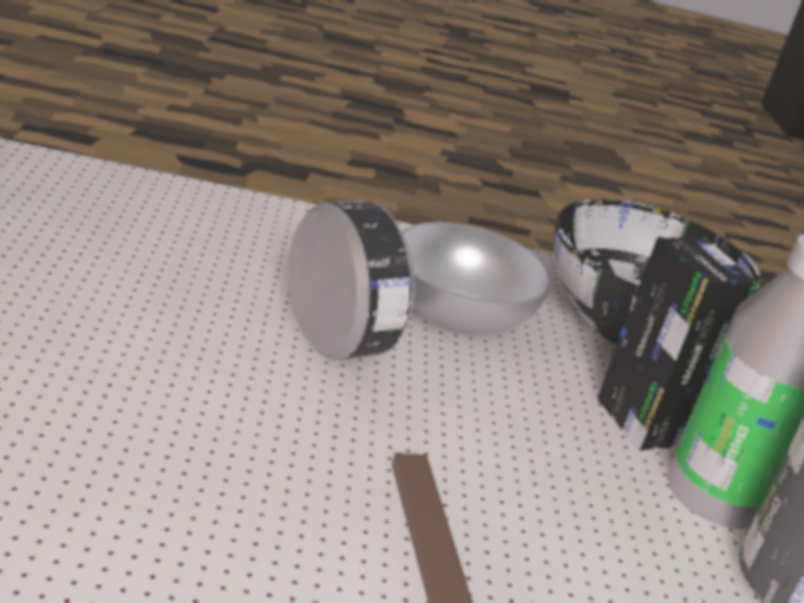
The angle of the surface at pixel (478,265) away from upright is 36°.
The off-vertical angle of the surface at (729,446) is 0°.
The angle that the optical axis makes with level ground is 29°.
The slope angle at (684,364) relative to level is 90°.
